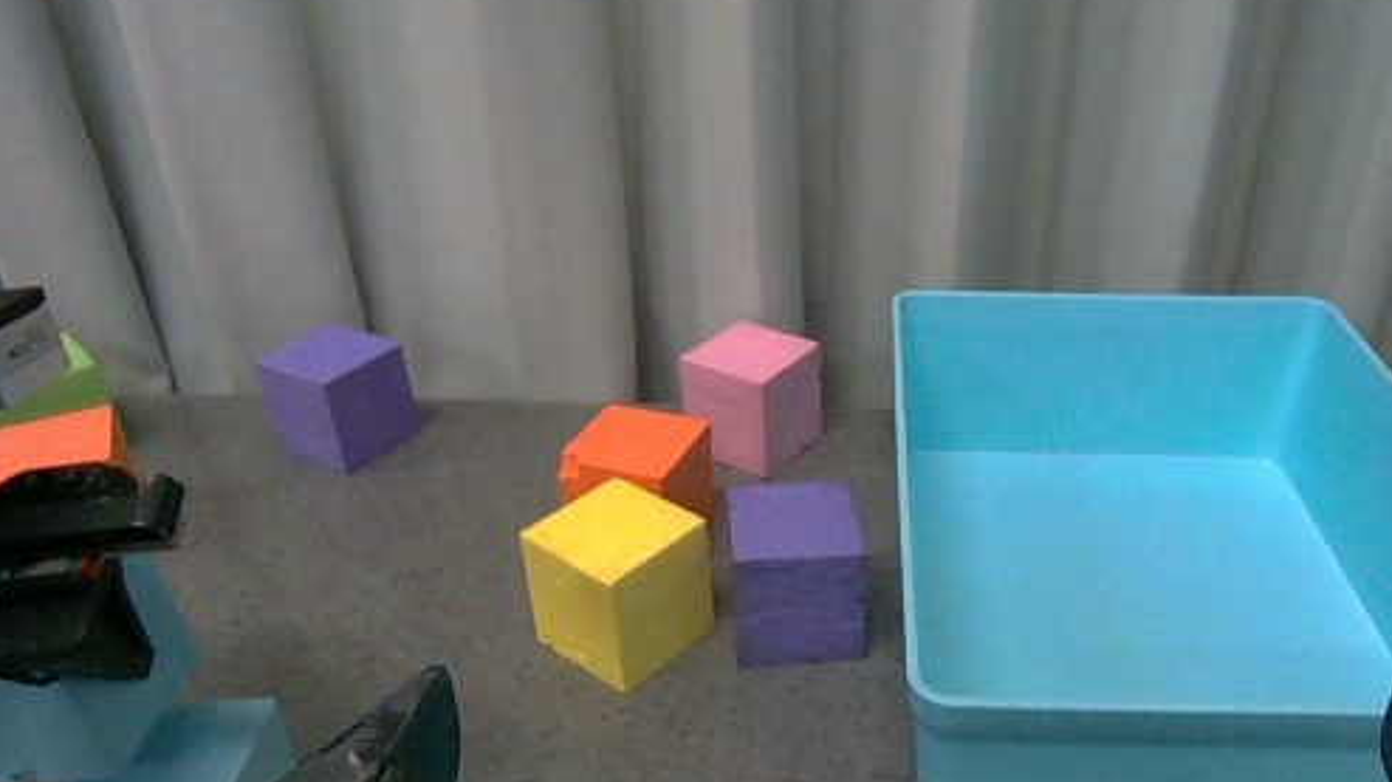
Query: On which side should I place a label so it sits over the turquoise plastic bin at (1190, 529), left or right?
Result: right
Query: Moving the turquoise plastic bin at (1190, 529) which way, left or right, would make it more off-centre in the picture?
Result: right
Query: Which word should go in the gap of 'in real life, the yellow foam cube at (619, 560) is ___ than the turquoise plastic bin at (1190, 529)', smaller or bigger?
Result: smaller
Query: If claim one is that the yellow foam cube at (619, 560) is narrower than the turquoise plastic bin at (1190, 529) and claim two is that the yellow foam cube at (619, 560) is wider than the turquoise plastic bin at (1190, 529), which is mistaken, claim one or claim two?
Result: claim two
